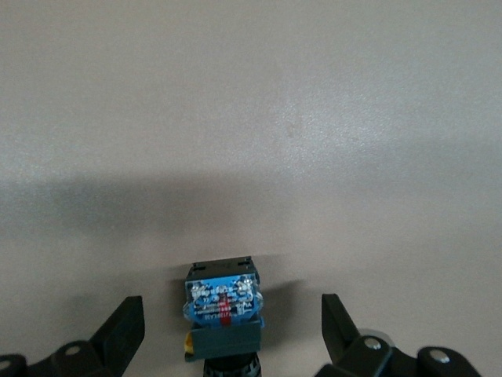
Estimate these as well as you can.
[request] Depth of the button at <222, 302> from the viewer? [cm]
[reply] approximately 14.0 centimetres
